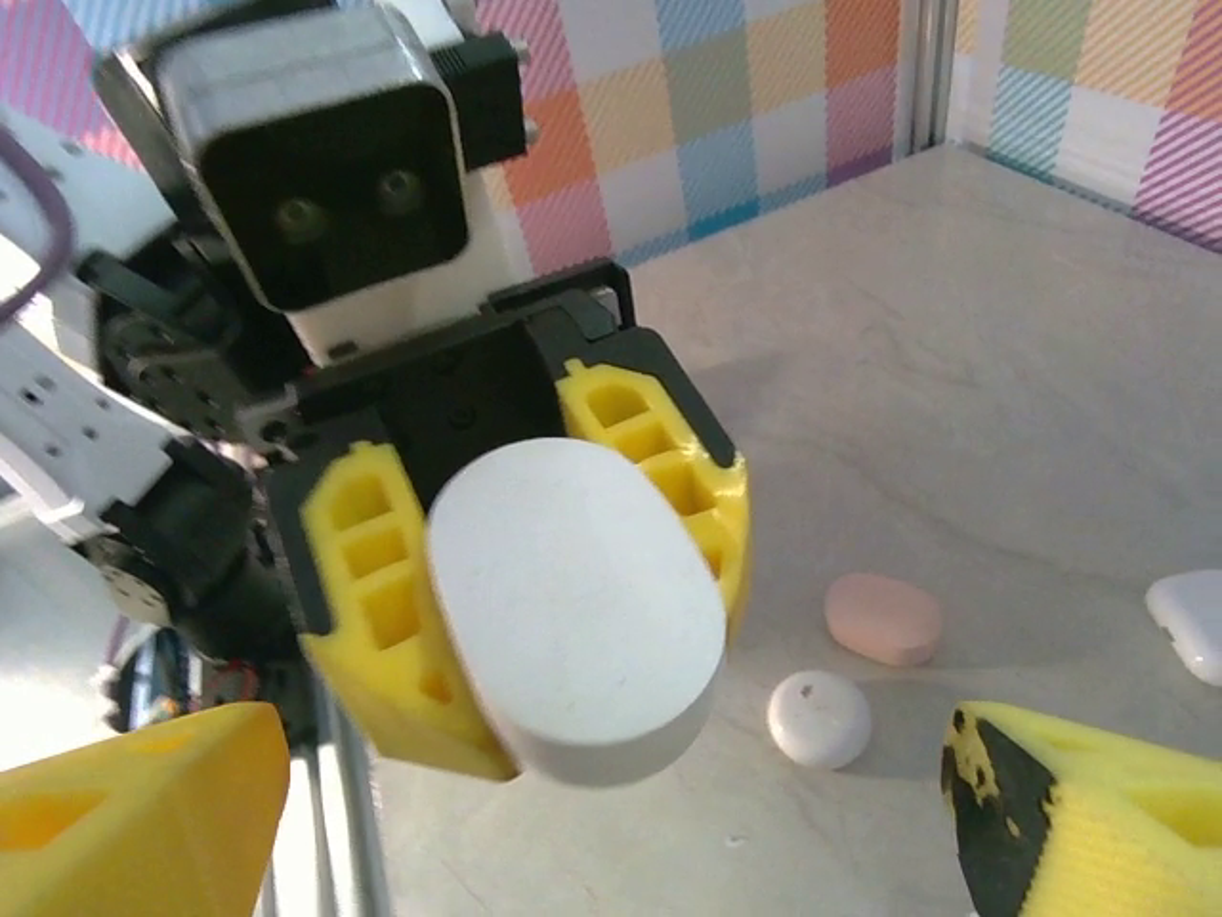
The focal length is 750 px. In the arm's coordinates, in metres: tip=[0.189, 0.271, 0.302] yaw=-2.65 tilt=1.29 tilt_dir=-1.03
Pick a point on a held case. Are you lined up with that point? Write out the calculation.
Held case: at (575, 602)
Spot straight below the gripper: (624, 771)
Error right in the image ≈ -0.006 m
Error up in the image ≈ 0.025 m
Image right, in the arm's axes = (cos(yaw), sin(yaw)) = (cos(-2.65), sin(-2.65)) = (-0.882, -0.472)
Image up, in the arm's axes = (-sin(yaw), cos(yaw)) = (0.472, -0.882)
Move = error right · image right + error up · image up = -0.006 · (-0.882, -0.472) + 0.025 · (0.472, -0.882) = (0.017, -0.019) m
Goal = tip + move = (0.189, 0.271) + (0.017, -0.019) = (0.206, 0.252) m
Distance to move = √(0.017² + (-0.019)²) = 0.025 m
Lined up (within 0.02 m)? 0.025 ≥ 0.02, so no
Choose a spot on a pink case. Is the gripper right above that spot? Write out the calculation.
Pink case: at (883, 618)
Spot straight below the gripper: (624, 771)
Error right in the image ≈ 0.098 m
Error up in the image ≈ 0.188 m
Image right, in the arm's axes = (cos(yaw), sin(yaw)) = (cos(-2.65), sin(-2.65)) = (-0.882, -0.472)
Image up, in the arm's axes = (-sin(yaw), cos(yaw)) = (0.472, -0.882)
Move = error right · image right + error up · image up = 0.098 · (-0.882, -0.472) + 0.188 · (0.472, -0.882) = (0.002, -0.212) m
Goal = tip + move = (0.189, 0.271) + (0.002, -0.212) = (0.191, 0.059) m
Distance to move = √(0.002² + (-0.212)²) = 0.212 m
Lined up (within 0.02 m)? 0.212 ≥ 0.02, so no
